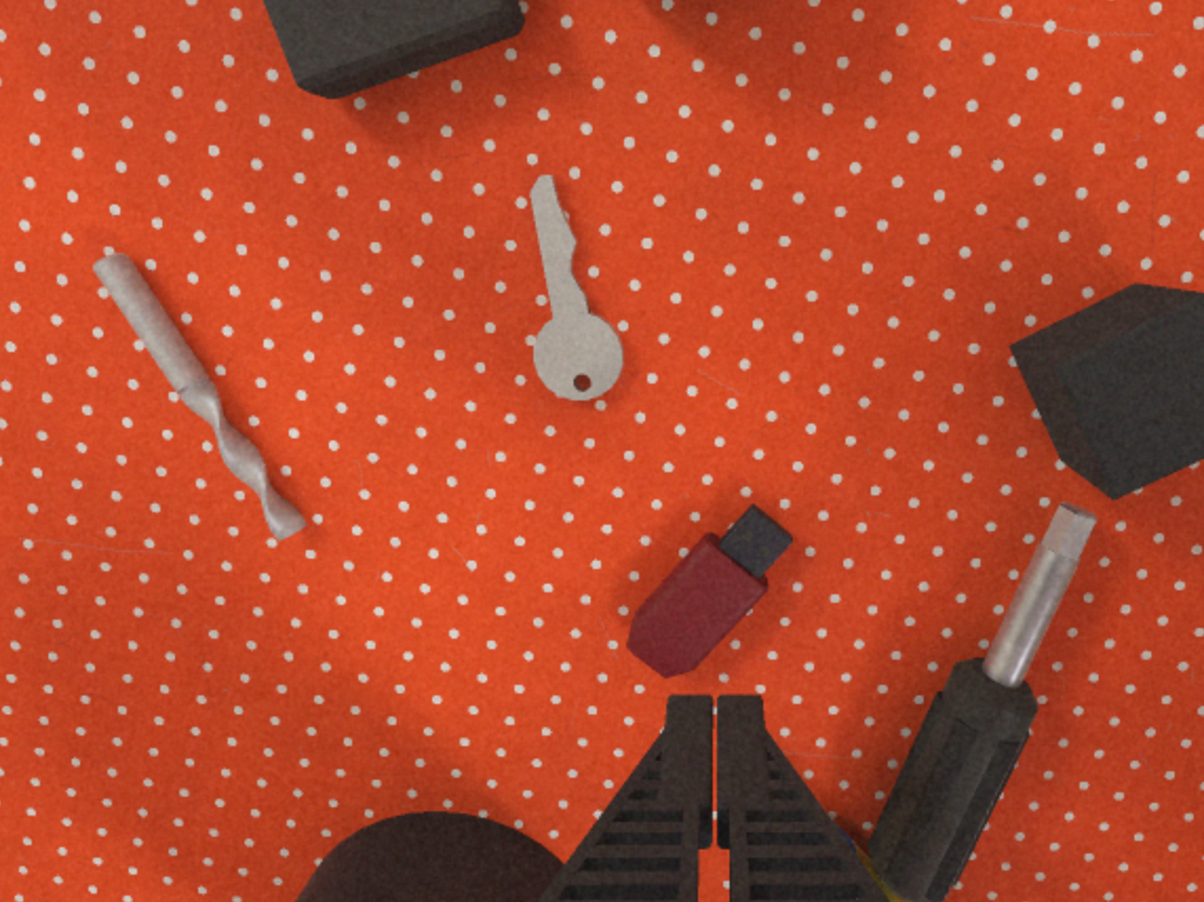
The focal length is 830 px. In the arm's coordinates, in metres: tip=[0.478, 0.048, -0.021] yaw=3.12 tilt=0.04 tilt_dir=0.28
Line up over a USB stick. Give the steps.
USB stick: pixel (707, 595)
Spot straight below the gripper: (721, 621)
Error right in the image ≈ -0.003 m
Error up in the image ≈ 0.006 m
Image right, in the arm's axes = (cos(yaw), sin(yaw)) = (cos(3.12), sin(3.12)) = (-1.000, 0.022)
Image up, in the arm's axes = (-sin(yaw), cos(yaw)) = (-0.022, -1.000)
Move = error right × image right + error up × image up = -0.003 × (-1.000, 0.022) + 0.006 × (-0.022, -1.000) = (0.003, -0.006) m
New position = tip + move = (0.478, 0.048) + (0.003, -0.006) = (0.481, 0.042) m
Length of the move = √(0.003² + (-0.006)²) = 0.007 m
Already lined up (within 0.02 m)? 0.007 < 0.02, so yes
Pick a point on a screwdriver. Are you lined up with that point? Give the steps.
Screwdriver: pixel (975, 732)
Spot straight below the gripper: (721, 621)
Error right in the image ≈ 0.055 m
Error up in the image ≈ -0.020 m
Image right, in the arm's axes = (cos(yaw), sin(yaw)) = (cos(3.12), sin(3.12)) = (-1.000, 0.022)
Image up, in the arm's axes = (-sin(yaw), cos(yaw)) = (-0.022, -1.000)
Move = error right × image right + error up × image up = 0.055 × (-1.000, 0.022) + (-0.020) × (-0.022, -1.000) = (-0.055, 0.021) m
New position = tip + move = (0.478, 0.048) + (-0.055, 0.021) = (0.423, 0.069) m
Length of the move = √((-0.055)² + 0.021²) = 0.059 m
Lined up (within 0.02 m)? 0.059 ≥ 0.02, so no
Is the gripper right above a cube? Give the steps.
Cube: pixel (1137, 386)
Spot straight below the gripper: (721, 621)
Error right in the image ≈ 0.078 m
Error up in the image ≈ 0.059 m
Image right, in the arm's axes = (cos(yaw), sin(yaw)) = (cos(3.12), sin(3.12)) = (-1.000, 0.022)
Image up, in the arm's axes = (-sin(yaw), cos(yaw)) = (-0.022, -1.000)
Move = error right × image right + error up × image up = 0.078 × (-1.000, 0.022) + 0.059 × (-0.022, -1.000) = (-0.079, -0.057) m
New position = tip + move = (0.478, 0.048) + (-0.079, -0.057) = (0.399, -0.009) m
Length of the move = √((-0.079)² + (-0.057)²) = 0.097 m
Lined up (within 0.02 m)? 0.097 ≥ 0.02, so no
